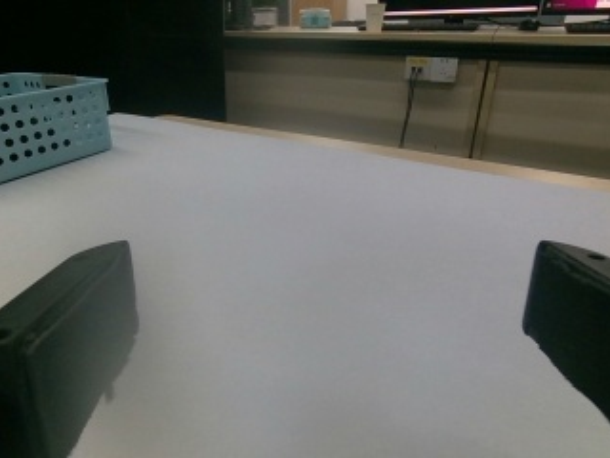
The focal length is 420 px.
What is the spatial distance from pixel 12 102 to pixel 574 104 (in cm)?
144.5

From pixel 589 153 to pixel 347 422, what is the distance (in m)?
1.472

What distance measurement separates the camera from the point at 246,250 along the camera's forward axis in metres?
0.297

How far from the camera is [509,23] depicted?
5.082 feet

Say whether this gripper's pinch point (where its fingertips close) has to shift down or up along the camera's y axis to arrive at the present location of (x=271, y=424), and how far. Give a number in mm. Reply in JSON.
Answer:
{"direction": "down", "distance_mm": 77}

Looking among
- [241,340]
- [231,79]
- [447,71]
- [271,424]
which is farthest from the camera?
[231,79]

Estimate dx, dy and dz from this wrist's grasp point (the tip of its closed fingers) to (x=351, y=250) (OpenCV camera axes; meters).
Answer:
(0.028, 0.009, 0.184)

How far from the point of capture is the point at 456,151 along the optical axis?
4.877 ft

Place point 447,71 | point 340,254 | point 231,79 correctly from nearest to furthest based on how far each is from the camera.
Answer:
point 340,254 < point 447,71 < point 231,79

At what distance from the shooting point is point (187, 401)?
185 millimetres

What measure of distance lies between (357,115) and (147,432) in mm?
1525

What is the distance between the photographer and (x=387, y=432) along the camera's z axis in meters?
0.172

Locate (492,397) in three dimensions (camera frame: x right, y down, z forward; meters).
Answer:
(0.084, 0.075, 0.187)

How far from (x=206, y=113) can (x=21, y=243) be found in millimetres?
1180

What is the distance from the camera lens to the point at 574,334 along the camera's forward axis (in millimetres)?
80

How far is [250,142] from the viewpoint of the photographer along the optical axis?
1.742 feet

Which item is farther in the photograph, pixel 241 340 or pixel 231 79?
pixel 231 79

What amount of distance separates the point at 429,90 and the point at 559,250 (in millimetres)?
1489

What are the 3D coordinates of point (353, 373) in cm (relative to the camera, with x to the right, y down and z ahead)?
(2.3, 6.9, 20.0)

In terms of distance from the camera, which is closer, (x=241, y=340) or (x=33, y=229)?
(x=241, y=340)

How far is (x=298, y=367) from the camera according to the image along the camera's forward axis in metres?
0.203

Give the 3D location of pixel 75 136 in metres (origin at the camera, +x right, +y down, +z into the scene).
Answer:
(-0.265, -0.107, 0.469)

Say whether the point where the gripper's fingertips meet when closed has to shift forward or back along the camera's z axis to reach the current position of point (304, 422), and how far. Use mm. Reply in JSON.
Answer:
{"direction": "forward", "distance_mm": 63}

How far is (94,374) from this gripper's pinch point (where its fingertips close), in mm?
62

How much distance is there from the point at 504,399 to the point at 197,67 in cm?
135.4

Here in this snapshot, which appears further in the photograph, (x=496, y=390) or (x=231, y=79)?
(x=231, y=79)

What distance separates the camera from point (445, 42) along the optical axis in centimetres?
134.0
